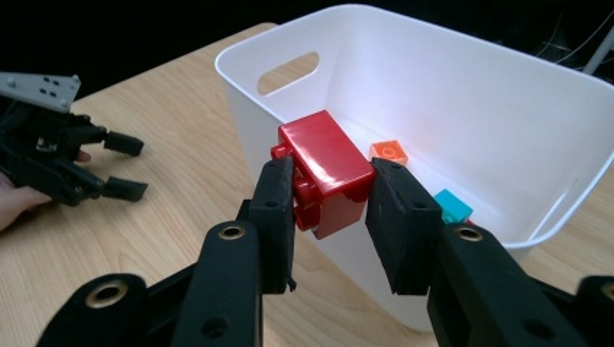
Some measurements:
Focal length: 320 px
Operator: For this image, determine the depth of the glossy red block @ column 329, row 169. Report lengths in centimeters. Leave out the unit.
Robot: 9.9
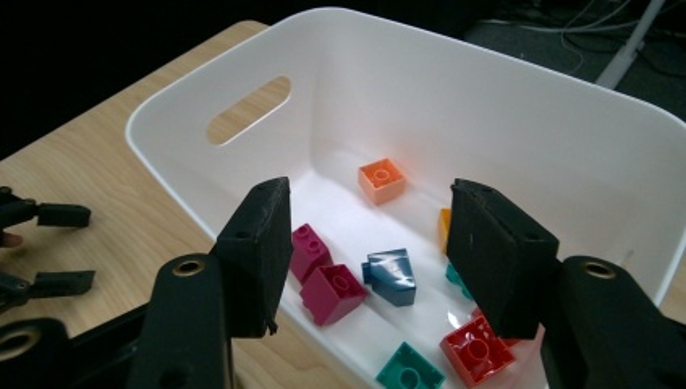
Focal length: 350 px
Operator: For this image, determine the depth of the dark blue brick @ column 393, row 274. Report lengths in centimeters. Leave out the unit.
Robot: 25.5
